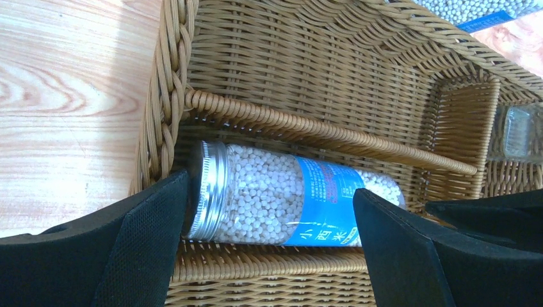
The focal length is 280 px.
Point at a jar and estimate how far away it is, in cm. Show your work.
Position in the image: (272, 197)
Edges: (292, 245), (298, 157)
Apparent span = √((298 − 292)² + (245 − 157)²) = 88 px
Actual span ≈ 5.3 cm
Distance = focal length × actual span / apparent span = 280 × 5.3 / 88 = 16.9 cm
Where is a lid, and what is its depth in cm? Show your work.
Position in the image: (208, 172)
Edges: (205, 240), (208, 143)
Apparent span = √((208 − 205)² + (240 − 143)²) = 97 px
Actual span ≈ 5.0 cm
Distance = focal length × actual span / apparent span = 280 × 5.0 / 97 = 14.4 cm
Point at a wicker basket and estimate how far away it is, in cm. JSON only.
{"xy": [348, 82], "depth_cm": 24.3}
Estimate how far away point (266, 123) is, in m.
0.156
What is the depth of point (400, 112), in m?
0.271
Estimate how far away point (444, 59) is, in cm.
24.3
